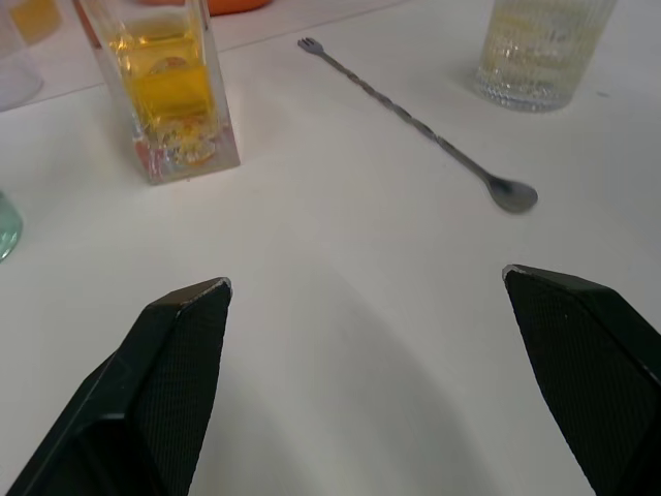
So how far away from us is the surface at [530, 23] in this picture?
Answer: 9.5 in
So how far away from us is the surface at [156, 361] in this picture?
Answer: 2.5 in
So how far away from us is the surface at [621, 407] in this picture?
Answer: 2.5 in
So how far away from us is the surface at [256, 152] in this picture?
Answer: 10.1 in
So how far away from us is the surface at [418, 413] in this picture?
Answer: 5.6 in
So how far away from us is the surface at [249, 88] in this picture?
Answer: 12.3 in
